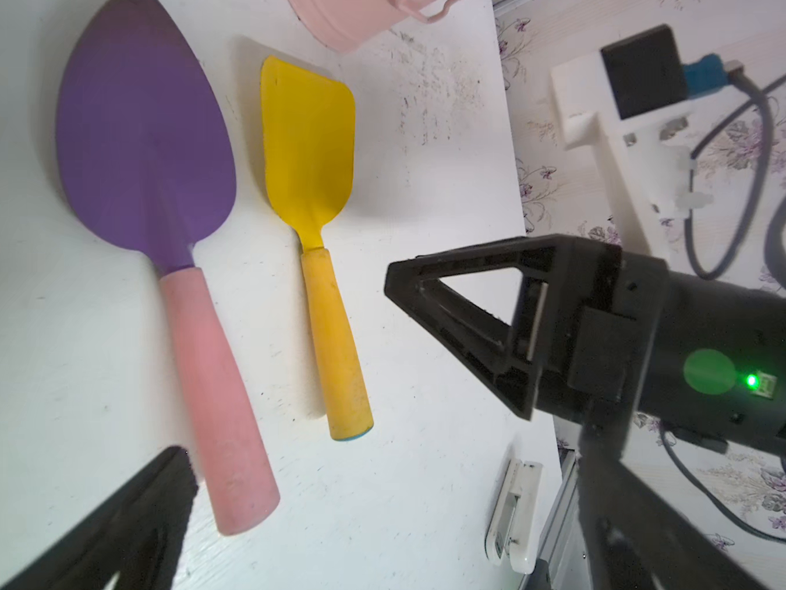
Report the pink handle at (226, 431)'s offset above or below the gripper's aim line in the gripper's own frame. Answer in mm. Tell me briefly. The gripper should go 50 millimeters down.
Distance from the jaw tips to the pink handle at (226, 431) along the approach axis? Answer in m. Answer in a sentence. For the fingertips to be even with the pink handle at (226, 431), the arm must advance 0.049 meters.
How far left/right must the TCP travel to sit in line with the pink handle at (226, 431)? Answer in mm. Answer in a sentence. The lateral offset of the pink handle at (226, 431) from the gripper fingertips is 69 millimeters left.
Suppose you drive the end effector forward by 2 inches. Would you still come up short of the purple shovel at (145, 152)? yes
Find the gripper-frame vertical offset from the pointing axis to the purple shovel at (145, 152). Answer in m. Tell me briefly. Go 0.044 meters up.
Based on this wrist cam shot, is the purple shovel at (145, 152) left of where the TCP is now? yes
